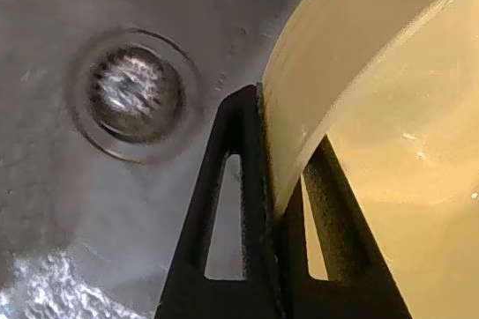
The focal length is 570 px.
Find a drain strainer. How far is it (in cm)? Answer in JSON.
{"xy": [134, 85], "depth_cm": 50.1}
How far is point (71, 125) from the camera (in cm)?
47.7
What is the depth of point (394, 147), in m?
0.171
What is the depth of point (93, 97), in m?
0.489
